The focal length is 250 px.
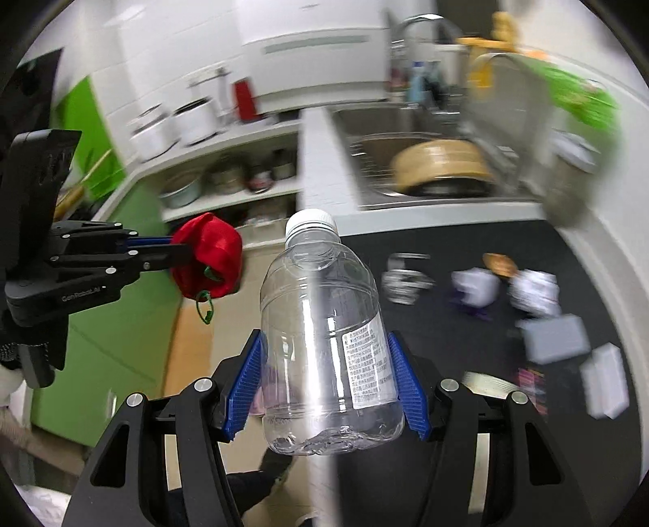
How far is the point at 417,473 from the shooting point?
5.88 inches

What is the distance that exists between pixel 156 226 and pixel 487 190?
1.465 meters

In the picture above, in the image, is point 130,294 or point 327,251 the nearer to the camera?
point 327,251

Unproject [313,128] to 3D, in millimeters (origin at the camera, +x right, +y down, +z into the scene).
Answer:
(-40, -445, 666)

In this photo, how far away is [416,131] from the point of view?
0.840m

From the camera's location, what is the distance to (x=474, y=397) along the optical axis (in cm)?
6.4

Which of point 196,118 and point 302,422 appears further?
point 196,118

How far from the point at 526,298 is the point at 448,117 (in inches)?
22.02

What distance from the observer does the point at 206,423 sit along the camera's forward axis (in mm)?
56

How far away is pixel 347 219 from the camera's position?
0.358 m

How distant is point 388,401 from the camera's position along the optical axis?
8.8 centimetres

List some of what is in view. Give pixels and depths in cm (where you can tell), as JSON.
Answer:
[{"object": "clear wrapper", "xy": [406, 279]}, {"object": "white-and-purple scrap", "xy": [475, 289], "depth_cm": 22.2}, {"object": "clear empty plastic bottle", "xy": [321, 349]}]

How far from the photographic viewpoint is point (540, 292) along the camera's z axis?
19.3cm

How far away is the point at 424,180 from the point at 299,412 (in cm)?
38.0

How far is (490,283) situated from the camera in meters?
0.220

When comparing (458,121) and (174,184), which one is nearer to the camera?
(458,121)

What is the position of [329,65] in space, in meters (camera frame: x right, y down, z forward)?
(0.010, -0.806, 0.710)

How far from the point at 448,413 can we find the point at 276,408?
0.065m
